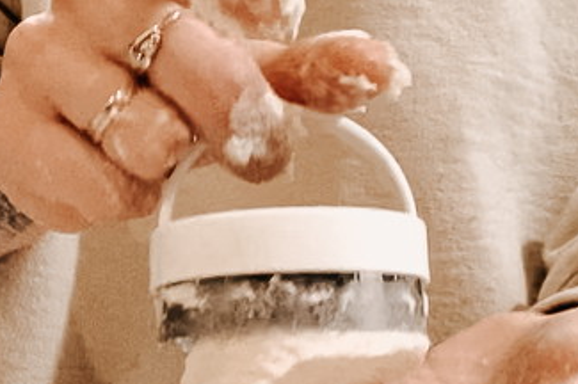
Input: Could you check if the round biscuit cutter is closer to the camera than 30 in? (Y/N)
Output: Y
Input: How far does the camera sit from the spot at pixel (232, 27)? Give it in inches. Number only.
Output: 19.5
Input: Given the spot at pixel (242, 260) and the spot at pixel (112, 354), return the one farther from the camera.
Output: spot at pixel (112, 354)
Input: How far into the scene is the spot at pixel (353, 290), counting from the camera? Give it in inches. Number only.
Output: 19.6
